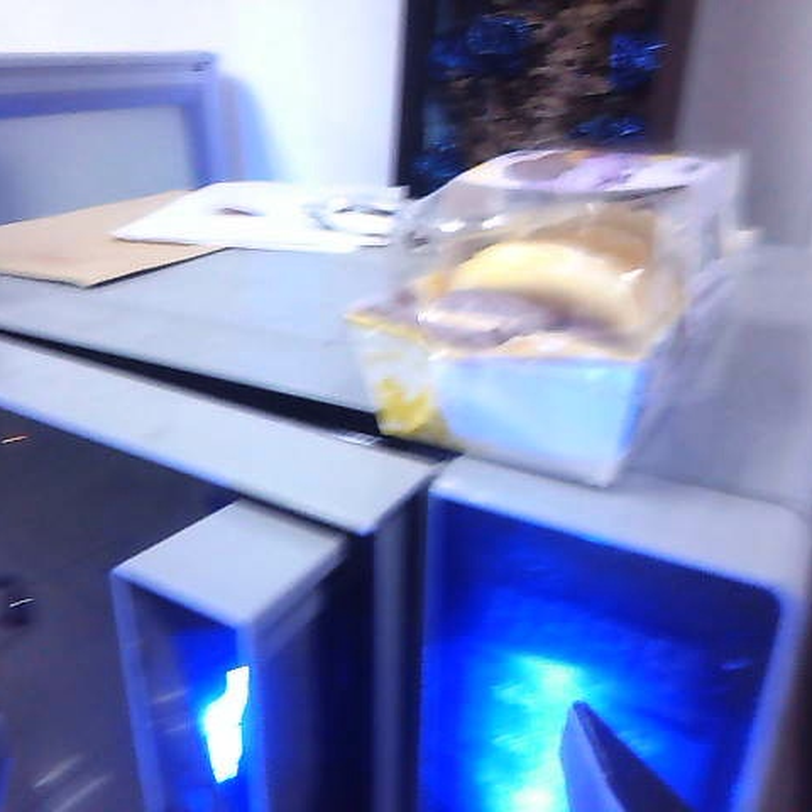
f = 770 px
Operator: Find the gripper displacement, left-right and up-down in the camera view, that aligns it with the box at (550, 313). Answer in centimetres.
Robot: right by 5.0cm; up by 0.9cm
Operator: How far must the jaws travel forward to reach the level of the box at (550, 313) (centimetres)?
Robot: 9.5cm
